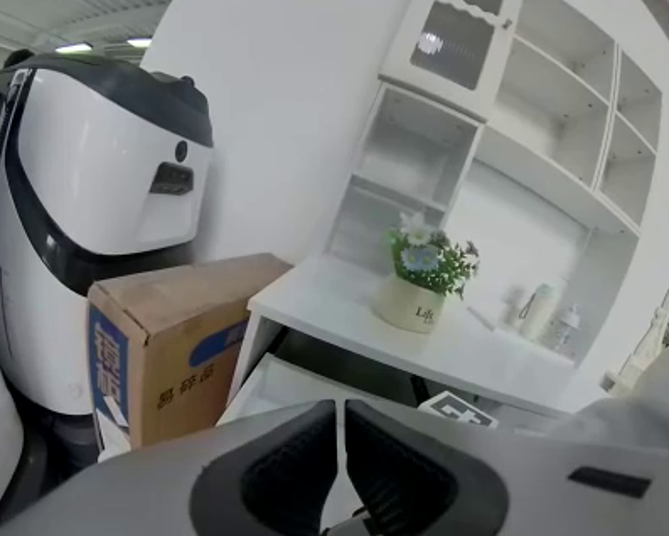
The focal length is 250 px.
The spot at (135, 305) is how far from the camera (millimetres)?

316mm, roughly.

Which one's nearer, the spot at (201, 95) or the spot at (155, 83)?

The spot at (155, 83), it seems.

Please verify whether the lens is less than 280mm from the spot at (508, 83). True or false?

false

